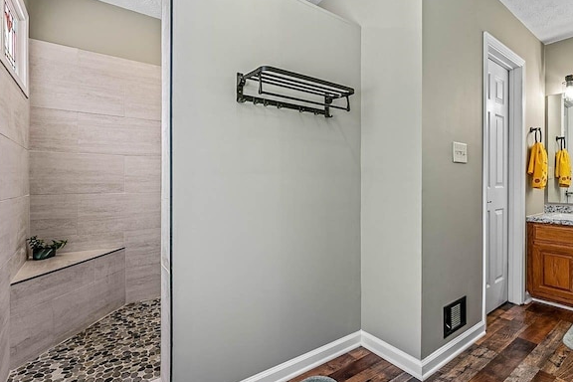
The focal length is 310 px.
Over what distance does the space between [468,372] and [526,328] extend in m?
0.97

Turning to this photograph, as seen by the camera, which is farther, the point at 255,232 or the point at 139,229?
the point at 139,229

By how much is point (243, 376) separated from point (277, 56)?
1.80 metres

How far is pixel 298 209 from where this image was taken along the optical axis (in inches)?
75.2

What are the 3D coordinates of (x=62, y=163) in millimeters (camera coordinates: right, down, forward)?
(-1841, -224, 2575)

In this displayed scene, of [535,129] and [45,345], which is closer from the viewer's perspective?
[45,345]

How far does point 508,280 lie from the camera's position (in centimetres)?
298

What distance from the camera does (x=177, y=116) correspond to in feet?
4.84

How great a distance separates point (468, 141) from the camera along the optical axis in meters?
2.17

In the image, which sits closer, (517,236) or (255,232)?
(255,232)

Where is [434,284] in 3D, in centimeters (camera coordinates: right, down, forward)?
(91, 58, 193)

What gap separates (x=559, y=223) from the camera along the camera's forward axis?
274cm

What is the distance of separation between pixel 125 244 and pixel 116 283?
346mm

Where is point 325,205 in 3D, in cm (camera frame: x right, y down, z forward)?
(26, 9, 204)

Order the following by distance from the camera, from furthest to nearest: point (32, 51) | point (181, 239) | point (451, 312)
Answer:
point (32, 51)
point (451, 312)
point (181, 239)

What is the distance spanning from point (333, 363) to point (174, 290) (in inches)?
46.0

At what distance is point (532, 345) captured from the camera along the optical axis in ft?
7.17

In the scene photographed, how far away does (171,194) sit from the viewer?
4.81ft

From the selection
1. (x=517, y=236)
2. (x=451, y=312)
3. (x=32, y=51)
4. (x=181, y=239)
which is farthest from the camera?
(x=517, y=236)

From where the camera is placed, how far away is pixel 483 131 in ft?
7.58

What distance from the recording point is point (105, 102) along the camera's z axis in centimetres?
275

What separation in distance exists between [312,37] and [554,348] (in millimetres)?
2667

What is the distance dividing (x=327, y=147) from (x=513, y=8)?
2.06m
